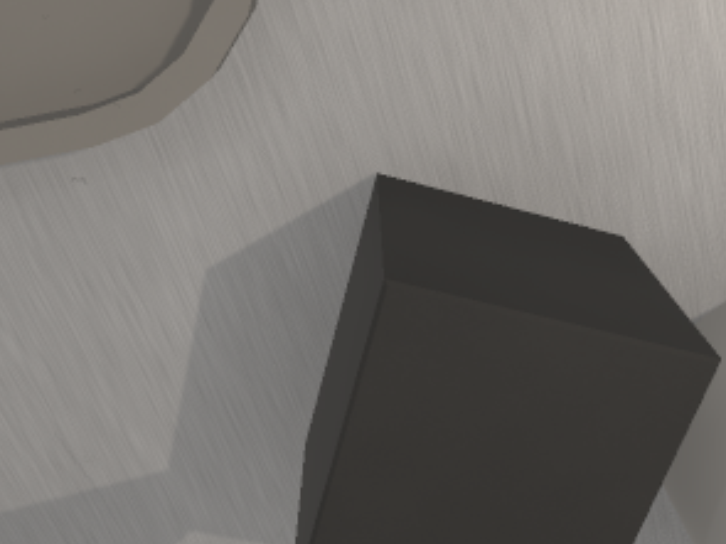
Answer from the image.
- The point at x=50, y=1 is less than 78 millimeters from camera, true? (yes/no)
- No.
- Which is nearer to us in this shot, the point at x=446, y=28 or the box at x=488, y=422? Tell me briefly.
- The box at x=488, y=422 sits closer.
- What's the spatial distance between the point at x=520, y=377 and the box at x=488, y=422? Tell me briefly.
- Estimated: 10 millimeters.
- Based on this photo, what's the distance between the point at x=151, y=429 and the point at x=50, y=1? Tell me briefly.
- I get 100 millimeters.
- Is the point at x=626, y=166 farther from the camera than the point at x=520, y=377, or is it the other way around? Tell me briefly.
- Farther: the point at x=626, y=166
